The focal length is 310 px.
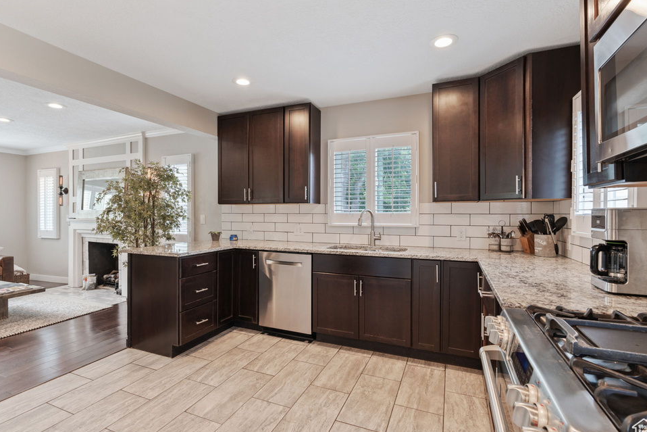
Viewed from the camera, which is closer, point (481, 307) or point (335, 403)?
point (335, 403)

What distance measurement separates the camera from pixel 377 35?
7.19ft

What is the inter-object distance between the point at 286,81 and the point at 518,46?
6.12ft

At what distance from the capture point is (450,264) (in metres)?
2.60

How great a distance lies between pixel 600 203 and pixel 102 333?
14.6 ft

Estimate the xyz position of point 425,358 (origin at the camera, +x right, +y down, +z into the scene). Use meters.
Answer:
(0.88, 1.24, 2.76)

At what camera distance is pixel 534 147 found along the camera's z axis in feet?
7.70

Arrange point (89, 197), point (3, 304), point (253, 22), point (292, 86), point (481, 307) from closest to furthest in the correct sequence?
point (253, 22) < point (481, 307) < point (292, 86) < point (3, 304) < point (89, 197)

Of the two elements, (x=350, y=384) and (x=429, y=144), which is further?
(x=429, y=144)

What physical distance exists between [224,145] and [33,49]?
1879 mm

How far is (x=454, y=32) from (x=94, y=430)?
11.0ft

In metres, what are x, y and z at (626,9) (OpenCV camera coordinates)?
(0.79, -0.54, 0.84)

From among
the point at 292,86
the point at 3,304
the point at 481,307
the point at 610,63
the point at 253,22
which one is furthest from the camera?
the point at 3,304

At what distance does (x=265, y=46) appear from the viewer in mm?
2330

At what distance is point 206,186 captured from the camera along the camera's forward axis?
4.40 metres

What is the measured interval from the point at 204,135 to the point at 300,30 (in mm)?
2131

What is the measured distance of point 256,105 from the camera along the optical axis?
3557 millimetres

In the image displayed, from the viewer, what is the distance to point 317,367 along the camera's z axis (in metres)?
2.59

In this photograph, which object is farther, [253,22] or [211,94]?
[211,94]

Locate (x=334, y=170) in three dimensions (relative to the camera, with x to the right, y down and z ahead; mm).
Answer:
(124, -525, 3597)

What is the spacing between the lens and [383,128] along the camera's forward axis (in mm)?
3405

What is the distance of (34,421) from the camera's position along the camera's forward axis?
1.87 meters

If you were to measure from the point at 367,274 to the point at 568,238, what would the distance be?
5.09ft
